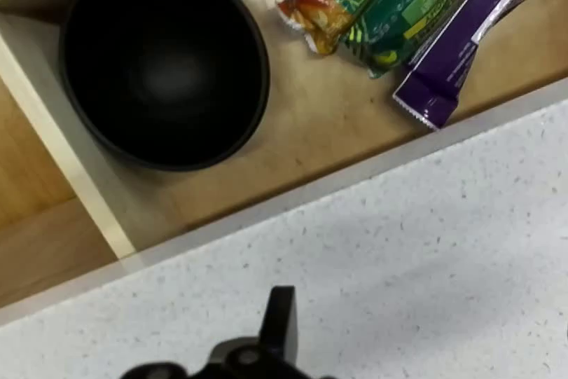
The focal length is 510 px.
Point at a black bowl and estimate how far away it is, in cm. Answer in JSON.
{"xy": [163, 58], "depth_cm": 34.1}
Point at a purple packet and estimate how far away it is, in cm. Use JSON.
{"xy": [428, 90], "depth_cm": 34.6}
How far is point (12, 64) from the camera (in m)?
0.273
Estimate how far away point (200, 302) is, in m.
0.258
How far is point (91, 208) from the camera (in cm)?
30.4
